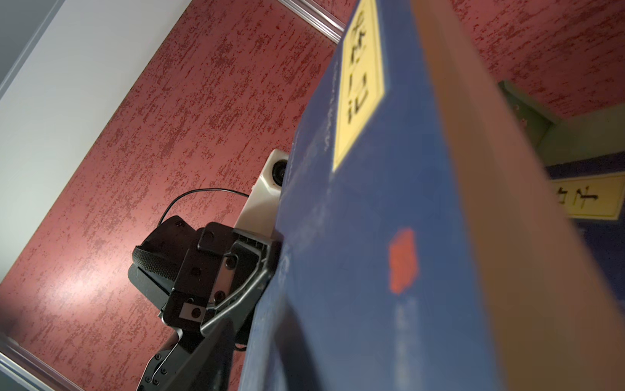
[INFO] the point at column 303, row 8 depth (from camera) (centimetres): 61
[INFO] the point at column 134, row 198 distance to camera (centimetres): 61
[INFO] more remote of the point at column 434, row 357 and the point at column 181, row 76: point at column 181, row 76
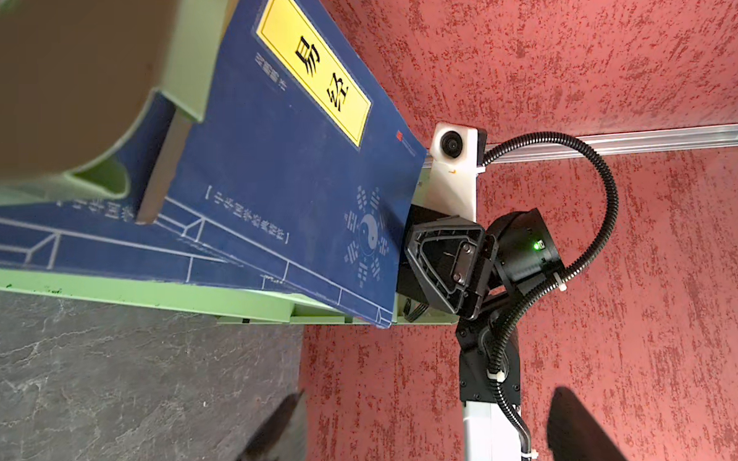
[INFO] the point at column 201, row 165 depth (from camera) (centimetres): 16
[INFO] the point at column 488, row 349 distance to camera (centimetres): 39
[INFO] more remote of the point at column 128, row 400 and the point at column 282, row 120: point at column 128, row 400
